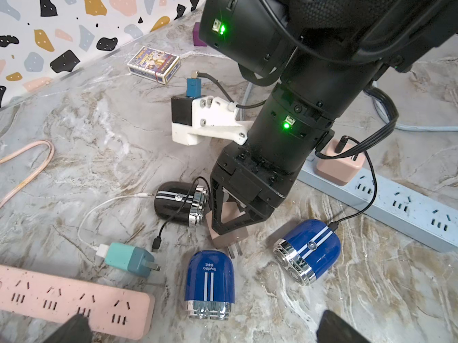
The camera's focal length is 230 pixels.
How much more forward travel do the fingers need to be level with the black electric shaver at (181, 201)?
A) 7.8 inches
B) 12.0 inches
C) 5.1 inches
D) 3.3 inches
A
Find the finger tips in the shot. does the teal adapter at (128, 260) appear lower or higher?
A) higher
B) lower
A
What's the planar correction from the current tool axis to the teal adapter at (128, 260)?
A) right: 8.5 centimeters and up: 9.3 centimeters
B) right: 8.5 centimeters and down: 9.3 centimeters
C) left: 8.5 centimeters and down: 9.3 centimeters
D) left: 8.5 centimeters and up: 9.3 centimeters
C
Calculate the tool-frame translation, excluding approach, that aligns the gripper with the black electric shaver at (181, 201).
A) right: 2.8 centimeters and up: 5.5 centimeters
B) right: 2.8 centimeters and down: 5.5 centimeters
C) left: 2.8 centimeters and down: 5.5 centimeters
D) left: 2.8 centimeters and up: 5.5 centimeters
C
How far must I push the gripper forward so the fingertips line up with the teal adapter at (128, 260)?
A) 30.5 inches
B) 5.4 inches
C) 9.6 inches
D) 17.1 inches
B
